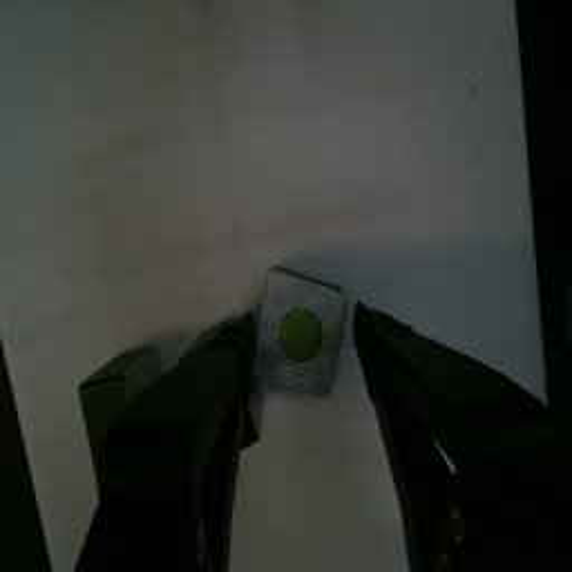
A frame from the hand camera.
From this vantage point, how far off is the point at [528, 106]? Reply in plain English.
Answer:
The z-distance from the camera to the point at [528, 106] is 6.6 inches.
Is the smooth white board near [135, 182] less than 3.4 inches out from the lens? True or false?
Answer:
False
what is distance between the smooth white board near [135, 182] and the point at [235, 298]
Reply in plain English.
Answer:
The smooth white board near [135, 182] and the point at [235, 298] are 2.6 inches apart.
Determine whether the point at [217, 184] is positioned at a distance of less than 11 inches from the camera. True or false?
Answer:
True
how far away is the point at [235, 298] from the camera in this shot
Reply in plain English.
Answer:
The distance between the lens and the point at [235, 298] is 7.0 inches.
Between the point at [528, 106] and the point at [217, 184], how far is it? Reply in plain English.
Answer:
The Euclidean distance from the point at [217, 184] to the point at [528, 106] measures 6.0 inches.
I'd like the distance from the camera to the point at [61, 179]. Reply in plain English.
Answer:
The camera is separated from the point at [61, 179] by 6.8 inches.
Estimate depth: the point at [1, 161]. Reply in plain English.
Answer:
The camera sees the point at [1, 161] at a depth of 6.8 inches.
